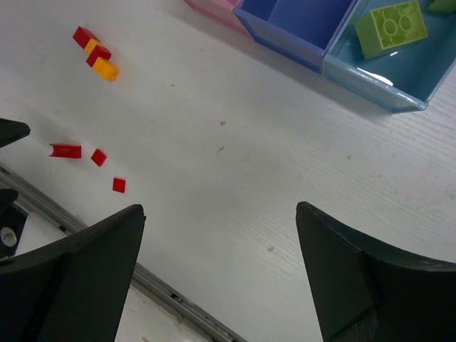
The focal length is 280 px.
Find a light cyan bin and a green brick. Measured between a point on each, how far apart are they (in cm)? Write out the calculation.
Light cyan bin: pixel (401, 80), depth ≈ 24.0 cm
Green brick: pixel (387, 28), depth ≈ 21.7 cm
Difference in the image plane ≈ 4.1 cm
Depth difference = 24.0 - 21.7 = 2.3 cm
Total distance = √(difference in the image plane² + depth difference²) = √(4.1² + 2.3²) = 4.7 cm
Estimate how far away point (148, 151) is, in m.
0.325
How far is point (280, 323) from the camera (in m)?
0.311
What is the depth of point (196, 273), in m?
0.333
